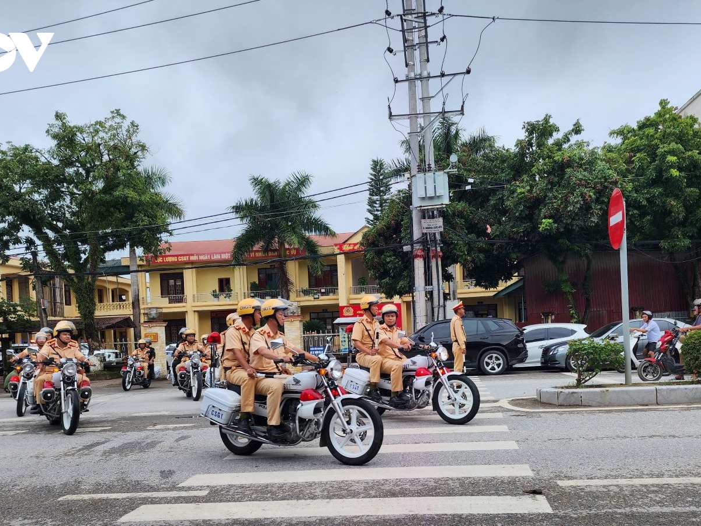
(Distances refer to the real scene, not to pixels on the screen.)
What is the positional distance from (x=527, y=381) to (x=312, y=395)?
9.09m

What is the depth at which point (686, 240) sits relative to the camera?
24279 mm

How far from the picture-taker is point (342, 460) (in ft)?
22.0

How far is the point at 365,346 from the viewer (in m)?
9.70

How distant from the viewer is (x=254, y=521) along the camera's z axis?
4946mm

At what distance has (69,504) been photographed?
19.1ft

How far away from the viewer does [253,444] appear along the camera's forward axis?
7595 millimetres

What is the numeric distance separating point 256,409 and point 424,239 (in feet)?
48.5

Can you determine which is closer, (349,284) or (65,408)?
(65,408)

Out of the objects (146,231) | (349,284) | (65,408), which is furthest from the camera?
(349,284)

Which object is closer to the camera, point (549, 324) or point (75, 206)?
point (549, 324)

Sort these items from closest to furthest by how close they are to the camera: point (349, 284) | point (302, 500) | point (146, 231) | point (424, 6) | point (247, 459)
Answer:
point (302, 500)
point (247, 459)
point (424, 6)
point (146, 231)
point (349, 284)

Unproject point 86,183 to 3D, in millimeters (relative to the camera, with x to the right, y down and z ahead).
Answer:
(-9164, -2773, 25090)

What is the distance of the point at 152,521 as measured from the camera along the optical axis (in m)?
5.12

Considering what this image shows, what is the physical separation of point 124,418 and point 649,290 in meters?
23.2

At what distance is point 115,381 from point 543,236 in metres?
15.9

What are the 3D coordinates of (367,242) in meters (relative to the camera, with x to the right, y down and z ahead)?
(0.74, -0.85, 30.23)

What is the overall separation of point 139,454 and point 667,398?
22.9ft

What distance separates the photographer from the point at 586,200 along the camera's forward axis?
23895 mm

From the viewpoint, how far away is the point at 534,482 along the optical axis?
5.66m

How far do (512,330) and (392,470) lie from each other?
1262cm

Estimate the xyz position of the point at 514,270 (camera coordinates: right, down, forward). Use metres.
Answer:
(7.03, 0.31, 30.32)

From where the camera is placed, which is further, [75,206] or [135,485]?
[75,206]
